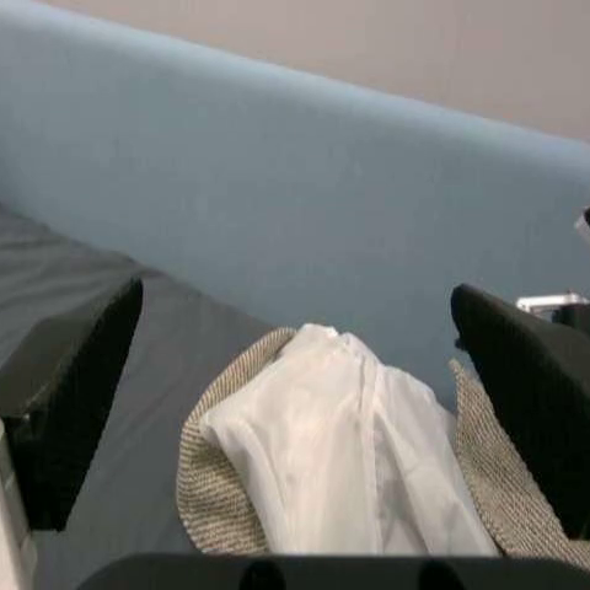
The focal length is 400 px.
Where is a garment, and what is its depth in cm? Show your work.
Position in the image: (333, 439)
Edge pixels: (261, 523), (445, 412)
Apparent span = sqrt((445 - 261)^2 + (523 - 412)^2) = 215 px
Real span ≈ 20.6 cm
Depth = focal length * real span / apparent span = 400 * 20.6 / 215 = 38.3 cm
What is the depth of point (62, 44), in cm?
85.1
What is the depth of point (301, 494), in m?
0.354
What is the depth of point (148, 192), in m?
0.854
